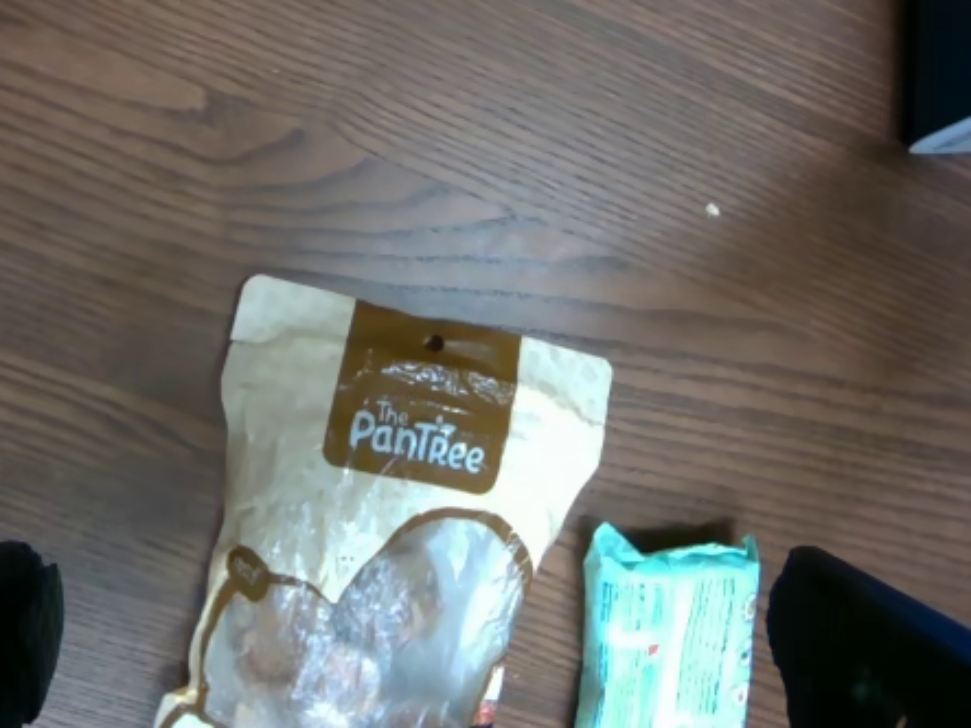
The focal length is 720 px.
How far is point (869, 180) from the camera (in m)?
0.32
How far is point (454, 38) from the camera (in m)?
0.29
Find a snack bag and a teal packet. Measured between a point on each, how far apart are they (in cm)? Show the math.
Snack bag: pixel (417, 424), depth ≈ 26.9 cm
Teal packet: pixel (669, 599), depth ≈ 28.8 cm
Gap in the image plane ≈ 12.7 cm
Depth gap = 28.8 − 26.9 = 1.9 cm
Straight-line distance = √(gap in the image plane² + depth gap²) = √(12.7² + 1.9²) = 12.8 cm
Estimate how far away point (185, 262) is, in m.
0.28
